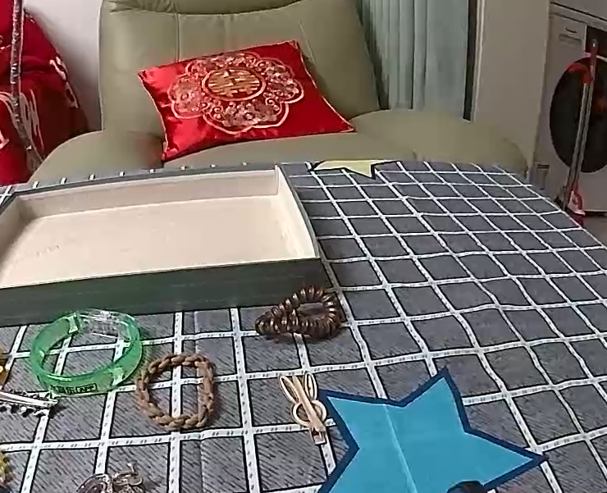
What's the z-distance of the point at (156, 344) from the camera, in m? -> ~0.312 m
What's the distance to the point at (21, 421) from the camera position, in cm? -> ~24.4 cm
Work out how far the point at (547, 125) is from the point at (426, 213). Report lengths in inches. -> ~61.5 in
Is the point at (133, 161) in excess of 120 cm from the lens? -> no
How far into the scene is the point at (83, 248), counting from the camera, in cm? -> ~42.6 cm
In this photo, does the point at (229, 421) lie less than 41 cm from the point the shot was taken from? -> yes
